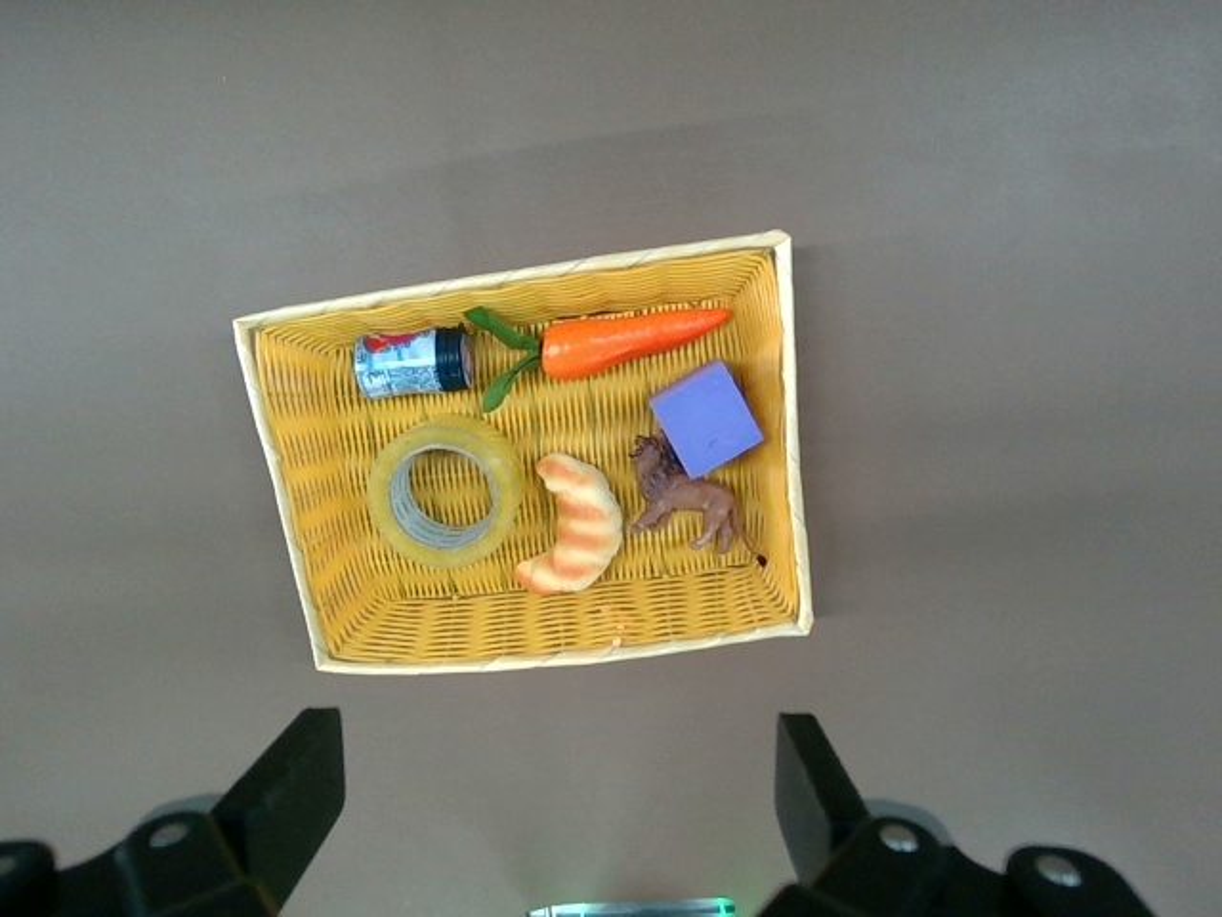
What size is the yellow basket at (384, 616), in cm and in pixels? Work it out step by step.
Actual size ≈ 38.6 cm
Edges: (279, 506), (797, 431)
Apparent size = √((797 − 279)² + (506 − 431)²) = 523 px
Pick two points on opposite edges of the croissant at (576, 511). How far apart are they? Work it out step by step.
Actual size ≈ 10.5 cm
Edges: (560, 591), (587, 464)
Apparent size = √((587 − 560)² + (591 − 464)²) = 130 px
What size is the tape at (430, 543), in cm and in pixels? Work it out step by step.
Actual size ≈ 11.7 cm
Edges: (382, 532), (515, 453)
Apparent size = √((515 − 382)² + (532 − 453)²) = 155 px
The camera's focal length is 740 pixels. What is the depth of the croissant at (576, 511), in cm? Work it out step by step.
Distance from the camera = focal length × actual size / apparent size = 740 × 10.5 / 130 = 59.8 cm
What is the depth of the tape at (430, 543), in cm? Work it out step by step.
Distance from the camera = focal length × actual size / apparent size = 740 × 11.7 / 155 = 55.9 cm
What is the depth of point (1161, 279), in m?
0.55
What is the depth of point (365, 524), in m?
0.61
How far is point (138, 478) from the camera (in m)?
0.62
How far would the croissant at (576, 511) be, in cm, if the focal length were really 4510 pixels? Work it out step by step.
Distance from the camera = focal length × actual size / apparent size = 4510 × 10.5 / 130 = 364.3 cm
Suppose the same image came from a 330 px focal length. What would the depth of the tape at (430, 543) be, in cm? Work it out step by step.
Distance from the camera = focal length × actual size / apparent size = 330 × 11.7 / 155 = 24.9 cm
